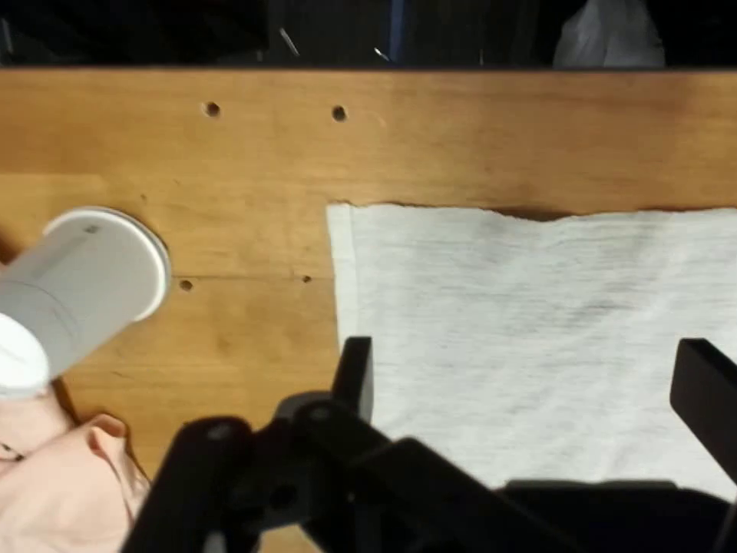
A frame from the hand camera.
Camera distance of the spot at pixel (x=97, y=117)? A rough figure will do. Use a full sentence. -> The camera depth at the spot at pixel (x=97, y=117) is 38 centimeters.
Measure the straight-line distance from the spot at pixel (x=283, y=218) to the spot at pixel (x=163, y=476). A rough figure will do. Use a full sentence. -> The real-world distance between the spot at pixel (x=283, y=218) and the spot at pixel (x=163, y=476) is approximately 31 centimeters.
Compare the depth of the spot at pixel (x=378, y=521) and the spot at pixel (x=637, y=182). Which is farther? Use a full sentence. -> Comparing the spot at pixel (x=378, y=521) with the spot at pixel (x=637, y=182), the object at greater depth is the spot at pixel (x=637, y=182).
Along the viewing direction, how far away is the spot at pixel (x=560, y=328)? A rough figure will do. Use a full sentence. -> The distance from the camera to the spot at pixel (x=560, y=328) is 40 centimeters.
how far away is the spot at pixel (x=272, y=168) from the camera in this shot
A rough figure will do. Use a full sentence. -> In camera coordinates, the spot at pixel (x=272, y=168) has a depth of 38 centimeters.
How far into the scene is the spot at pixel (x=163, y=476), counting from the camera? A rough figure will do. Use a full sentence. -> The spot at pixel (x=163, y=476) has a depth from the camera of 10 centimeters.
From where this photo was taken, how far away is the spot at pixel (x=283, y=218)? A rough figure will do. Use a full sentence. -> Judging by eye, the spot at pixel (x=283, y=218) is 40 centimeters from the camera.
